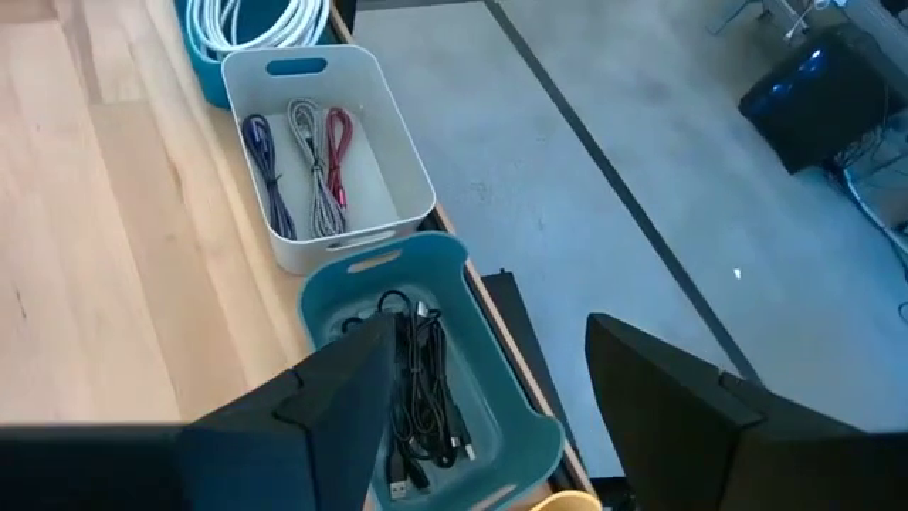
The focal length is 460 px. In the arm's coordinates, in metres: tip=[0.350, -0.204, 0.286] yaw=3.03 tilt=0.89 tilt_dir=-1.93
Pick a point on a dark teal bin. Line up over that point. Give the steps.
Dark teal bin: pixel (424, 383)
Spot straight below the gripper: (354, 449)
Gap right in the image ≈ 0.052 m
Gap up in the image ≈ 0.052 m
Image right, in the arm's axes = (cos(yaw), sin(yaw)) = (cos(3.03), sin(3.03)) = (-0.994, 0.111)
Image up, in the arm's axes = (-sin(yaw), cos(yaw)) = (-0.111, -0.994)
Move = gap right × image right + gap up × image up = 0.052 × (-0.994, 0.111) + 0.052 × (-0.111, -0.994) = (-0.057, -0.046) m
Goal = tip + move = (0.350, -0.204) + (-0.057, -0.046) = (0.293, -0.250) m
Distance to move = √((-0.057)² + (-0.046)²) = 0.073 m
Lined up before the move (within 0.02 m)? 0.073 ≥ 0.02, so no
